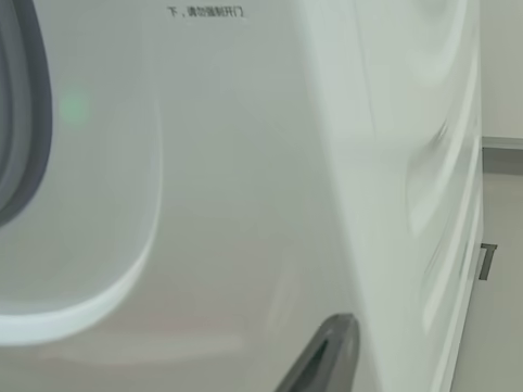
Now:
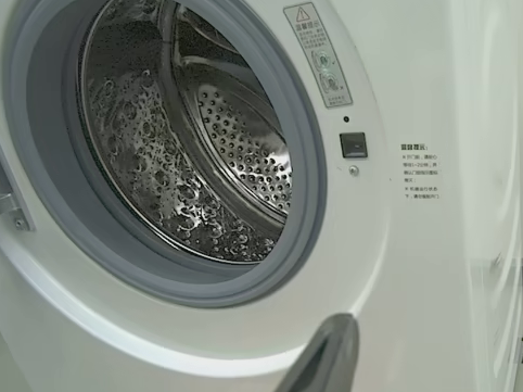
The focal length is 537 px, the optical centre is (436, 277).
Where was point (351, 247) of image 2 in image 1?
[115, 128]
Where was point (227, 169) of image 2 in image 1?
out of view
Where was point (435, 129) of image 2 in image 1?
out of view
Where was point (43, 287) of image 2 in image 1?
out of view
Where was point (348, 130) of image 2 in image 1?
out of view
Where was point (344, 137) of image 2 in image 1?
out of view
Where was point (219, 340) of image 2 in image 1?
out of view
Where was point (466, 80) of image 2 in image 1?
out of view
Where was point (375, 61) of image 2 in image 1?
out of view
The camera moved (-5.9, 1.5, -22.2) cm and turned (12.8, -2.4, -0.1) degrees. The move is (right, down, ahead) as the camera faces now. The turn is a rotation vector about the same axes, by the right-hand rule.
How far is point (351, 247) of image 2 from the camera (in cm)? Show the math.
Same point in image 1: (115, 128)
Lens distortion: small
With the camera's turn undone = (115, 128) rotated by (-12.8, 2.4, 0.1) degrees = (155, 253)
Shift in x = 155 - 351 = -196 px
Pixels from centre = 155 - 436 = -281 px
Depth = (focal length * move right - pixels from centre * move ahead) / shift = (537 * (-5.9) - (-281) * (-22.2)) / (-196) = (-3168.3 - 6238.2) / (-196) = -9406.5 / (-196) = 48.0 cm
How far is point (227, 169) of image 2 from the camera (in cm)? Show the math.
Same point in image 1: out of view, so can't triangulate
Estimated depth: about 75.3 cm
